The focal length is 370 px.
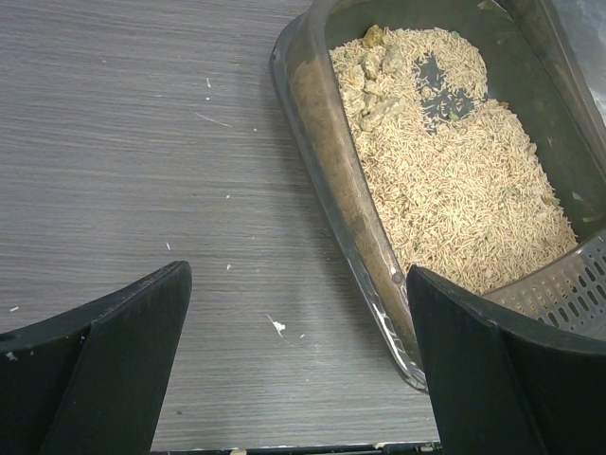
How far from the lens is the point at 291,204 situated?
13.79 inches

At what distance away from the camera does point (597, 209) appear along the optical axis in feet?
1.101

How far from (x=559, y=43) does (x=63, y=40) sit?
0.459 m

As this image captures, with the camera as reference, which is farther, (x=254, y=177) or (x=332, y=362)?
(x=254, y=177)

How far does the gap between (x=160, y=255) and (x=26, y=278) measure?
0.109 meters

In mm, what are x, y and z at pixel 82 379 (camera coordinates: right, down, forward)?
(-46, 31, 76)

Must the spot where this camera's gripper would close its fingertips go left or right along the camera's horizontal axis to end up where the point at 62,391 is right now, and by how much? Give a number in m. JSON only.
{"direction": "left", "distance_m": 0.044}

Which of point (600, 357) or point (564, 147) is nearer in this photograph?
point (600, 357)

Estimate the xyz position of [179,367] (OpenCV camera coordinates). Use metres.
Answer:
(-0.104, 0.116, 0.308)

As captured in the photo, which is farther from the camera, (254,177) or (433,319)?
(254,177)

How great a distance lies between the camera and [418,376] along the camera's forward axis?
27.3 centimetres

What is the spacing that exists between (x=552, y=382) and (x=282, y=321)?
27.7 centimetres

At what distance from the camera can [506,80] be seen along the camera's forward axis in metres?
0.382

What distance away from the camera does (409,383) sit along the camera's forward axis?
27.6 cm

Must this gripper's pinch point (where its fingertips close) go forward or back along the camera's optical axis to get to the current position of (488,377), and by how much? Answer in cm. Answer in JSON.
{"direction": "back", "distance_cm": 6.5}

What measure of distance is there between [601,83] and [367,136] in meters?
0.207

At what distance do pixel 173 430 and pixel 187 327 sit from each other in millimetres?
82

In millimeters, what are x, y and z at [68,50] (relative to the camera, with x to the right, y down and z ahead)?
(-224, -171, 348)

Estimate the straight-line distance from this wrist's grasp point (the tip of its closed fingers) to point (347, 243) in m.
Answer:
0.134

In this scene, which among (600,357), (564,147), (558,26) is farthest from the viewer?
(564,147)

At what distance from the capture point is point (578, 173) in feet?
1.128

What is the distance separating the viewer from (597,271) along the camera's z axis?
29.5 cm

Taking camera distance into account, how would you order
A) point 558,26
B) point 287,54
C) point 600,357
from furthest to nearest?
point 558,26 → point 287,54 → point 600,357

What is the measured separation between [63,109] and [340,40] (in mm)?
269

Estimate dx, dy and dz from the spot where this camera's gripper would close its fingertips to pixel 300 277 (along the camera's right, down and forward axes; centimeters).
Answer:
(0.0, 2.7, 18.8)

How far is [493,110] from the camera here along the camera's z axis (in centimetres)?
39.0

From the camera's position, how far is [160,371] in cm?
11.8
